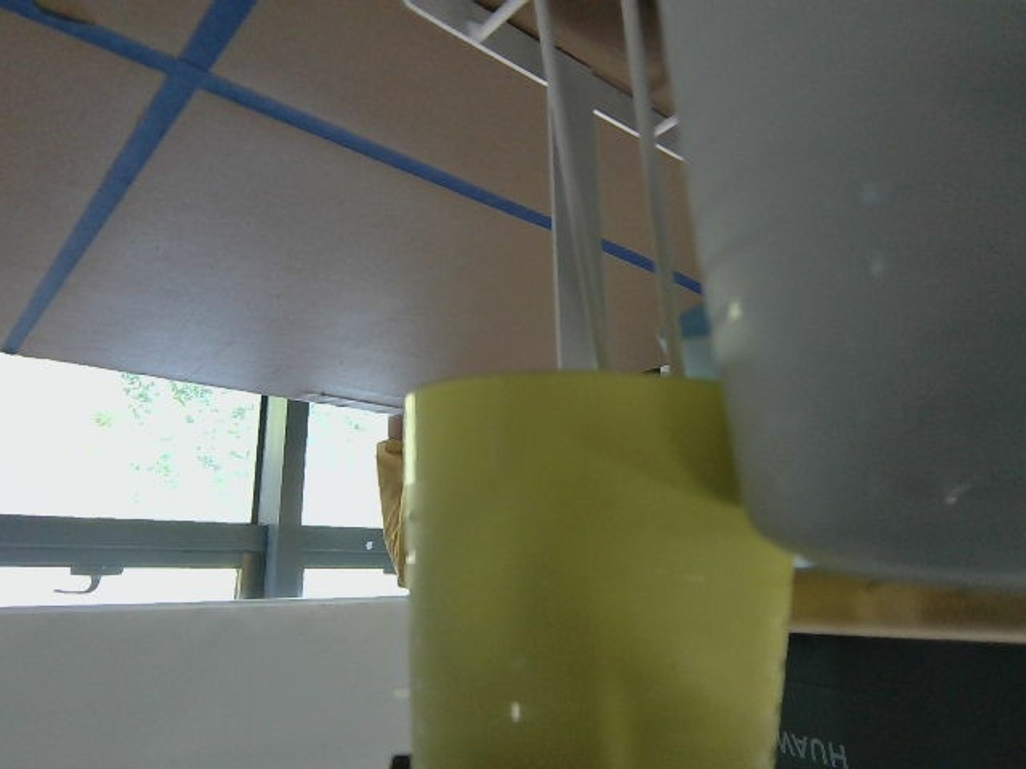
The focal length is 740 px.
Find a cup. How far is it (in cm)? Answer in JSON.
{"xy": [600, 599], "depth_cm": 8.7}
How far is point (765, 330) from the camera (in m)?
0.079
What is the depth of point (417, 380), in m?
0.625
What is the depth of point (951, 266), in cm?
6.5
